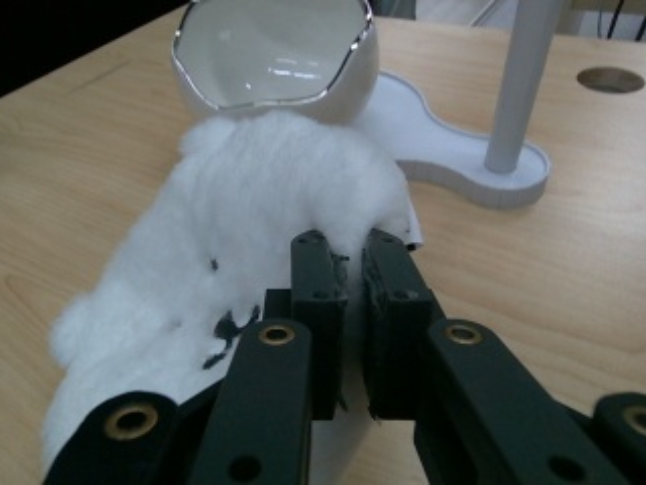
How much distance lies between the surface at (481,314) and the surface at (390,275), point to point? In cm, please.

15.6

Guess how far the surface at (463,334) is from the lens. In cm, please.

7.5

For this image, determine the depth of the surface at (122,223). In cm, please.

29.7

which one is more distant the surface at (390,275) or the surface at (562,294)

surface at (562,294)

